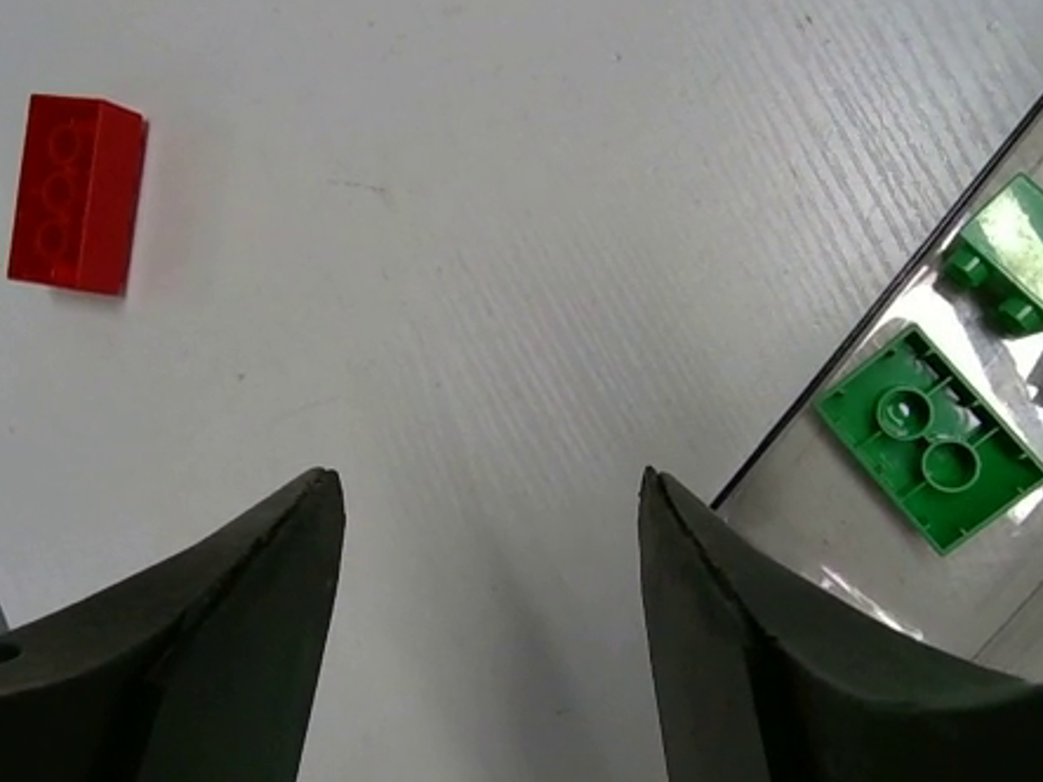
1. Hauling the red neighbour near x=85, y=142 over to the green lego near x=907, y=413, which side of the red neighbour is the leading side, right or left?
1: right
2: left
1
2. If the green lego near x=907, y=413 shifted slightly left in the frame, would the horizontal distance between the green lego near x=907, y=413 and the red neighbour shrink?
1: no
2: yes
2
